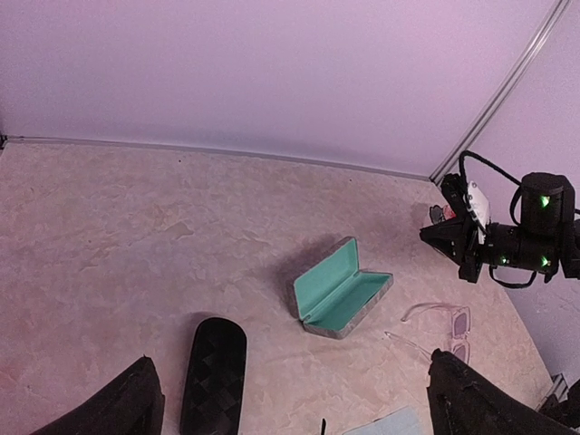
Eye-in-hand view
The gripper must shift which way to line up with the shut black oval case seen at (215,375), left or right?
left

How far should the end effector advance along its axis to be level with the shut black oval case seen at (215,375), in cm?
14.2 cm

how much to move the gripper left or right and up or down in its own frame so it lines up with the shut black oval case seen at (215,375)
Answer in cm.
8.2 cm to the left; 20.1 cm down

